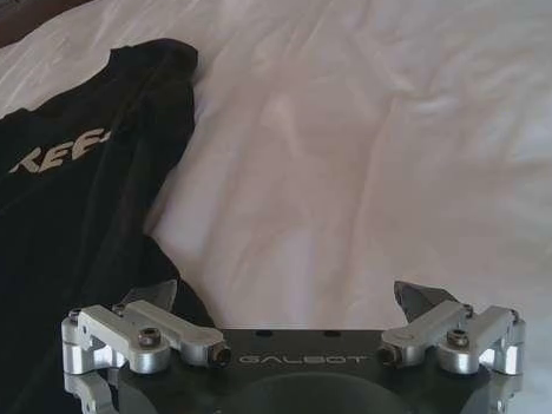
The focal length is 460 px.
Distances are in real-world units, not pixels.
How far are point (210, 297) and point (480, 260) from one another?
0.525ft

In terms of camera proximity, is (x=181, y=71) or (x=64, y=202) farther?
(x=181, y=71)

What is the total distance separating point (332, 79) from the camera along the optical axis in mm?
389

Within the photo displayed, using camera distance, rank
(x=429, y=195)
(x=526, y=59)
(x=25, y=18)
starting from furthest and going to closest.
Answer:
(x=25, y=18) → (x=526, y=59) → (x=429, y=195)

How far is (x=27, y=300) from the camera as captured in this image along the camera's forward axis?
0.361m

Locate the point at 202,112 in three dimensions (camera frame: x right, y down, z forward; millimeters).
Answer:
(-77, -98, 472)

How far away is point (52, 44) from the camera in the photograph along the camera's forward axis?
1079mm

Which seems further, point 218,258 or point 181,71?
point 181,71

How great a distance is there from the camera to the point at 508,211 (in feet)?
0.797

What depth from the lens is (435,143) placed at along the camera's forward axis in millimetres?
294

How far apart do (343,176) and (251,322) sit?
0.113 meters

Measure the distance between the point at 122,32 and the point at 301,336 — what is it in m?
0.888

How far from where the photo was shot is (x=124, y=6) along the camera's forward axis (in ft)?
3.473

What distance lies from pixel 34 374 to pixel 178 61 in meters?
0.405

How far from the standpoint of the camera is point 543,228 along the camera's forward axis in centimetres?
23.0

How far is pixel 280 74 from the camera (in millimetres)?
438

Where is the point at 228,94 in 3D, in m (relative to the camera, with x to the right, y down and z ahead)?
(-0.049, -0.116, 0.470)

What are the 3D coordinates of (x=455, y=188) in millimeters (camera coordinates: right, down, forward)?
(103, -11, 266)

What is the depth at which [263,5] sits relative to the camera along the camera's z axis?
61.4cm

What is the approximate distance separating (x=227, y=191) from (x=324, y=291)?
0.426 feet

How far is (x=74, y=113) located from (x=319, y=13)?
0.350 metres

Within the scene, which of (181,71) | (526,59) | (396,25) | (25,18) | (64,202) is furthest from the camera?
(25,18)

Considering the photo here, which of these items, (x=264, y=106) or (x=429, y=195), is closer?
(x=429, y=195)
